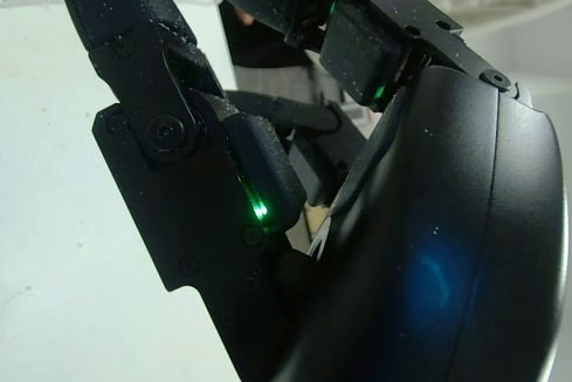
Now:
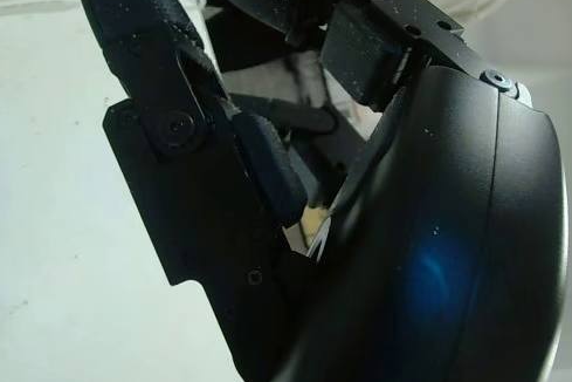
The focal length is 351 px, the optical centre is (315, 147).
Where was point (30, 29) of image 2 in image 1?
[47, 21]
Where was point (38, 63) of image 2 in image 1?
[52, 54]
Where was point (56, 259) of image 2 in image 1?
[60, 247]
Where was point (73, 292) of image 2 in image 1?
[74, 280]
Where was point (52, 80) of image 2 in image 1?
[65, 71]
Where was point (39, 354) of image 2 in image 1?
[38, 339]
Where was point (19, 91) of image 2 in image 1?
[32, 82]
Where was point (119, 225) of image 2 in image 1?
[124, 216]
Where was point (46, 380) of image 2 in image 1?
[43, 364]
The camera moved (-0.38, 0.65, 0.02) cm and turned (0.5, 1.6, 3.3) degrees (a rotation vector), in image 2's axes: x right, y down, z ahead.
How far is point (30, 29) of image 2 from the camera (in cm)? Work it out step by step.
Match in image 1: (47, 21)
Lens distortion: small
Without the rotation = (47, 21) rotated by (-0.5, -1.6, -3.3) degrees = (25, 38)
Shift in y = 38 - 29 = 9 px, too small to triangulate
Depth ~ 26.2 cm
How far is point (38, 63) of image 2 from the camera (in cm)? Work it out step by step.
Match in image 1: (52, 54)
Lens distortion: small
Without the rotation = (52, 54) rotated by (-0.5, -1.6, -3.3) degrees = (32, 71)
Shift in y = 71 - 63 = 8 px, too small to triangulate
Depth ~ 26.4 cm
